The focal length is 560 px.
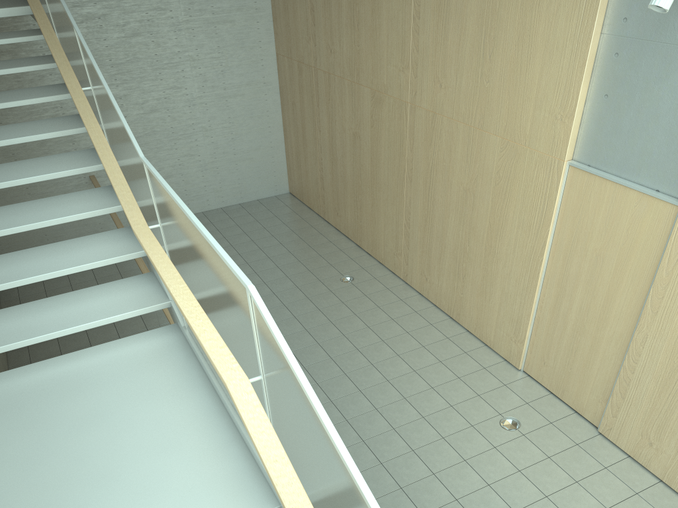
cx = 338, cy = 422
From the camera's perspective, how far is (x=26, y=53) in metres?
7.04

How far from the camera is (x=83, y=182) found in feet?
26.8

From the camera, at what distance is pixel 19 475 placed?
2.74 meters

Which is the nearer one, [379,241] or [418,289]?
[418,289]

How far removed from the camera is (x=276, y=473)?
5.79ft

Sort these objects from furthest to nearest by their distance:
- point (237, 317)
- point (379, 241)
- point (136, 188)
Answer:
point (379, 241), point (136, 188), point (237, 317)

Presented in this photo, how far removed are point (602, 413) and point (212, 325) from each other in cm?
396

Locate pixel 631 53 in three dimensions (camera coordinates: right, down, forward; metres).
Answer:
(1.93, -2.44, 3.71)

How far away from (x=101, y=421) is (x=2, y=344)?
0.92 m

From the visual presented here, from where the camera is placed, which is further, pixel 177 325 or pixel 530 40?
pixel 530 40

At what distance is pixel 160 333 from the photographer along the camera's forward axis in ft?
11.9

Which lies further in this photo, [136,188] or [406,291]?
[406,291]

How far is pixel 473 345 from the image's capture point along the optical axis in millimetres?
6120

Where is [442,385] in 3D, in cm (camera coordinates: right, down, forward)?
(104, -36, 562)

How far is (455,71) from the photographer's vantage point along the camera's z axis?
512cm

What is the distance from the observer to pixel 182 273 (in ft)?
9.73

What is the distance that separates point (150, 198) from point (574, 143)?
10.6 ft

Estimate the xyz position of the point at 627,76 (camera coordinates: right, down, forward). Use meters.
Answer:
(1.94, -2.33, 3.79)

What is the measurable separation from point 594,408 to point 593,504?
1.00 meters

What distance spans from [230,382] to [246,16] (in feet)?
26.9

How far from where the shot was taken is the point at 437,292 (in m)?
6.62

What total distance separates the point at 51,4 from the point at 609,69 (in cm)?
412

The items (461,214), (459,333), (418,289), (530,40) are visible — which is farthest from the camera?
(418,289)
